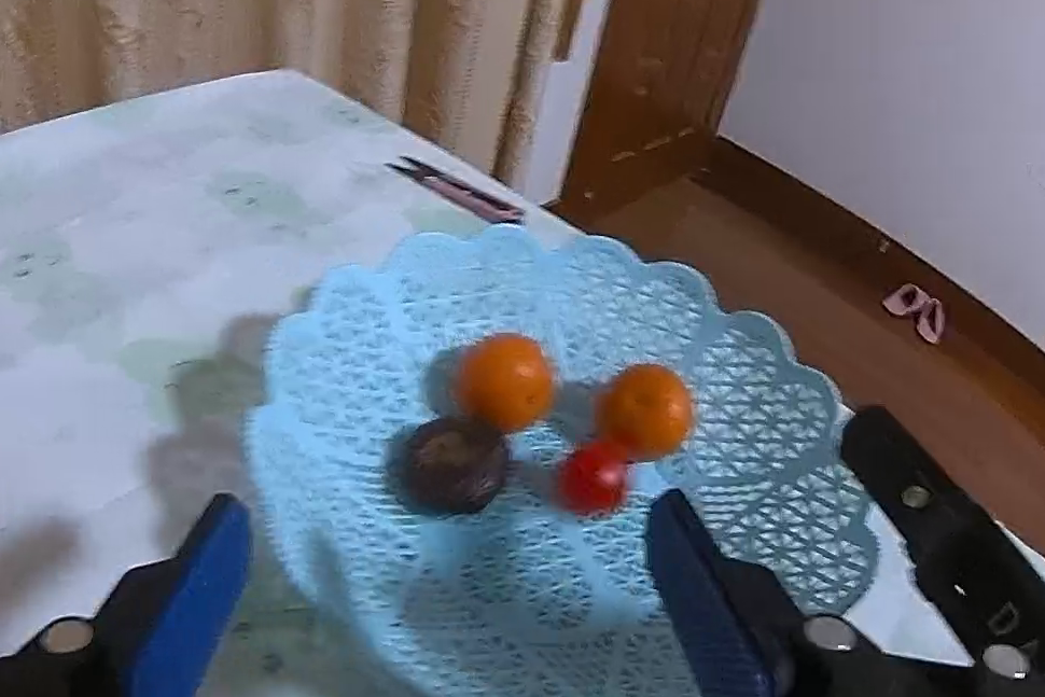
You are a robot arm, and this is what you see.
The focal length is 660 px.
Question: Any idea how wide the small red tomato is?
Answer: Roughly 2.6 centimeters.

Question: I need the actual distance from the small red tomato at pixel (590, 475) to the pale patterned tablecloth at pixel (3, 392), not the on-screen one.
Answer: Roughly 24.4 centimeters.

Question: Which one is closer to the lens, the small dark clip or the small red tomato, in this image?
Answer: The small red tomato.

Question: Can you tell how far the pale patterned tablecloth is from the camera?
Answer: Roughly 23.9 centimeters.

